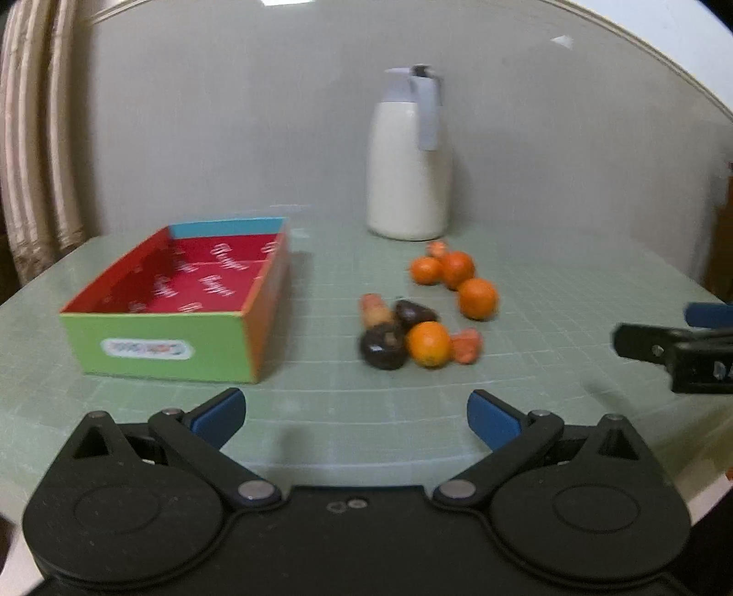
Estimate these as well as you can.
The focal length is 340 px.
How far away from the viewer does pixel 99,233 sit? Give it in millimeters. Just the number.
616
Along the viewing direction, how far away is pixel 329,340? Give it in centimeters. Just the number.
28
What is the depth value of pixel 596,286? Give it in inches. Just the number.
15
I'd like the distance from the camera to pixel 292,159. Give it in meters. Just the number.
0.58
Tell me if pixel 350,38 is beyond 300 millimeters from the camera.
yes
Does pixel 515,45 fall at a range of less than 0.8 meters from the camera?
yes
